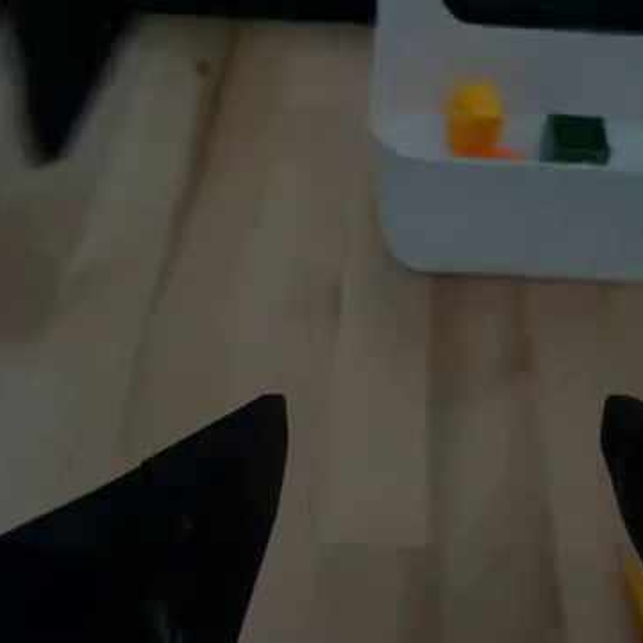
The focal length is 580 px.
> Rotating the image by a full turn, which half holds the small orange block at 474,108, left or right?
Right.
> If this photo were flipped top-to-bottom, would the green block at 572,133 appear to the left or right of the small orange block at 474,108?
Right.
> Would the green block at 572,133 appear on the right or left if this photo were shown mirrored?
Left.
